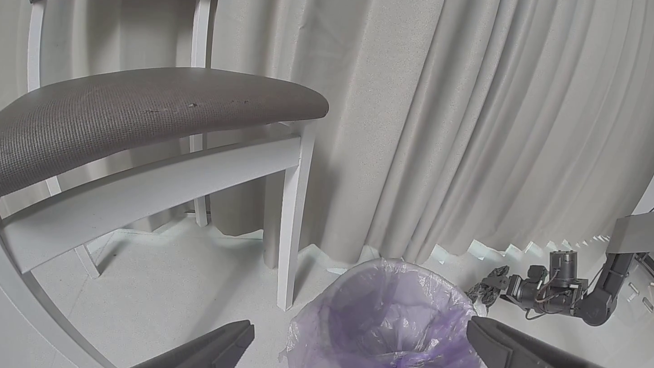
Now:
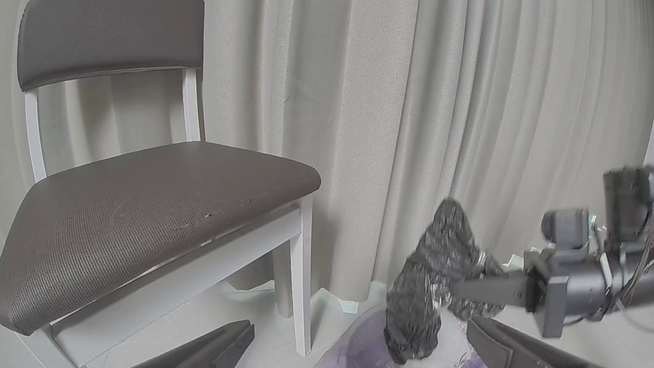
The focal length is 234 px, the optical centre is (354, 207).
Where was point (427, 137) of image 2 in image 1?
[446, 98]
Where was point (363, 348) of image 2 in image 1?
[349, 304]
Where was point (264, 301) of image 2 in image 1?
[250, 251]
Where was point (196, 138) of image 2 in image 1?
[201, 64]
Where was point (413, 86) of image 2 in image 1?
[439, 42]
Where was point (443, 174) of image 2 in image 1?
[456, 142]
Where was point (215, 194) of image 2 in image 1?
[207, 89]
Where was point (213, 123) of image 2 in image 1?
[221, 52]
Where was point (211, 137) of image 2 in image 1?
[216, 64]
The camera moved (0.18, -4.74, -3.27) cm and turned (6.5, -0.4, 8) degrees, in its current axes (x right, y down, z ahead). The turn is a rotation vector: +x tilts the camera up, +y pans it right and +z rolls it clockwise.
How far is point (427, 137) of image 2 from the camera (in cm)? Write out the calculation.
Match in image 1: (446, 98)
Lens distortion: too large to triangulate
Depth by eye ≈ 50.3 cm
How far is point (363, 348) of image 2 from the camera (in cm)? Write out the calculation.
Match in image 1: (349, 304)
Lens distortion: too large to triangulate
Depth by eye ≈ 32.9 cm
